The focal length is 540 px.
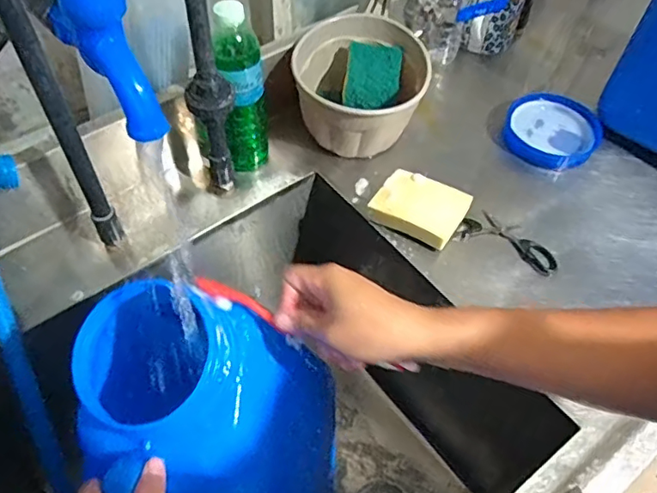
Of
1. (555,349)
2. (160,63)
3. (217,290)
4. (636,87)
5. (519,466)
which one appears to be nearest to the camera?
(555,349)

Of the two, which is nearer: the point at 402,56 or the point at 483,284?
the point at 483,284

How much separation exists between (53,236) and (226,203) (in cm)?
20.8

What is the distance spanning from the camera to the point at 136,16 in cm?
57.1

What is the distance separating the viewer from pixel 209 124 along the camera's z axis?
0.585 m

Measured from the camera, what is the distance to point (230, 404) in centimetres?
40.6

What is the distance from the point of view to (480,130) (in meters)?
0.768

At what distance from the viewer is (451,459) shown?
822mm

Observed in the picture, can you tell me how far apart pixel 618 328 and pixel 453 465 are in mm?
530

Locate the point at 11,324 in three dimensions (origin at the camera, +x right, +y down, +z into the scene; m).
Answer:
(-0.322, 0.079, 0.539)

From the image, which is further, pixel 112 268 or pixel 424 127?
pixel 424 127

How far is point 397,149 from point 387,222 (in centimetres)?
12.3

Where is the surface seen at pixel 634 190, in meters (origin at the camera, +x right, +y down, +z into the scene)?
(0.394, -0.072, 0.716)

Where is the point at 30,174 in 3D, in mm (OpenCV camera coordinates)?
(-323, -77, 582)

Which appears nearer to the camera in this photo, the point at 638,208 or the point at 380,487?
the point at 638,208

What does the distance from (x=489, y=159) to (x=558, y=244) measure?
0.154m

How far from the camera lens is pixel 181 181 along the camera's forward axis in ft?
2.232

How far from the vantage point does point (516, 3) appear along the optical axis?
0.821m

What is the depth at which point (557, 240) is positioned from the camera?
66.0 cm

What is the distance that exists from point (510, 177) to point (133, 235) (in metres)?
0.484

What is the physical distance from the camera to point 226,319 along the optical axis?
0.421 m

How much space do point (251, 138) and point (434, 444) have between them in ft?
1.767

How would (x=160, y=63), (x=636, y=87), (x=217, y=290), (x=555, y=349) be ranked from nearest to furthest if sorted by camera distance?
(x=555, y=349) → (x=217, y=290) → (x=160, y=63) → (x=636, y=87)
